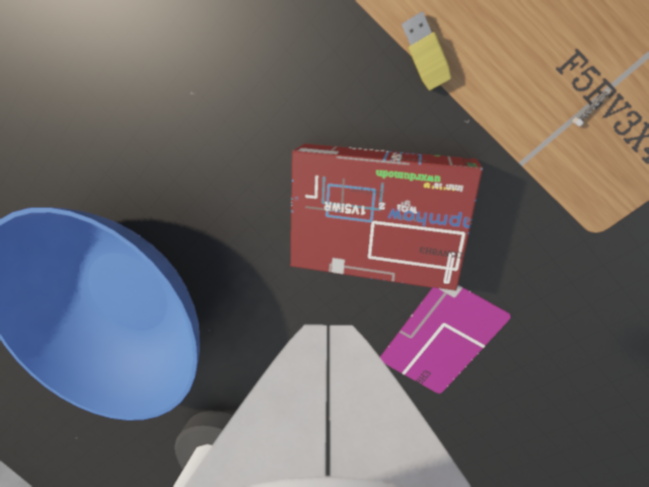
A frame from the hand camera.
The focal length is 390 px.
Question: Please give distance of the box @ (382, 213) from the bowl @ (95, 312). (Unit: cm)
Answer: 27.5cm

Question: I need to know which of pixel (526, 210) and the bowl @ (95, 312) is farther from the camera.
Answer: the bowl @ (95, 312)

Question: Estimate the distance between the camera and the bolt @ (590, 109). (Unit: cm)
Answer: 20.6cm

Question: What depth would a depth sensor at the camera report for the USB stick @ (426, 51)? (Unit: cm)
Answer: 20.7cm

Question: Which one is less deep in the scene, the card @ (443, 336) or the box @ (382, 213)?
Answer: the box

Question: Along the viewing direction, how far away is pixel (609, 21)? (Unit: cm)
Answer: 19.3cm

